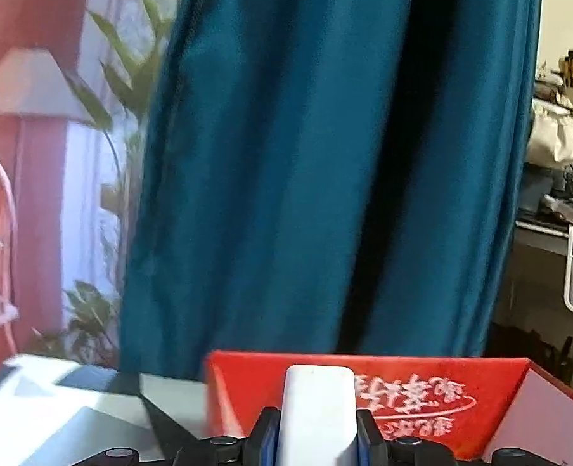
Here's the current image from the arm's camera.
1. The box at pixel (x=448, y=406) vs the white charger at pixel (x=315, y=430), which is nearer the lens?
white charger
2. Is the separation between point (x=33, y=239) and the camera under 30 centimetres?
no
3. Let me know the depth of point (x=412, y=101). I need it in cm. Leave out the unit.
48.3
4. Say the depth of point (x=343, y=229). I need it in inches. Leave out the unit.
19.0
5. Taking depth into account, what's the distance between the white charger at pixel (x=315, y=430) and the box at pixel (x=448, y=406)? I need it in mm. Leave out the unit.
314
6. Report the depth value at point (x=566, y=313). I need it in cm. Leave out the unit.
100.1
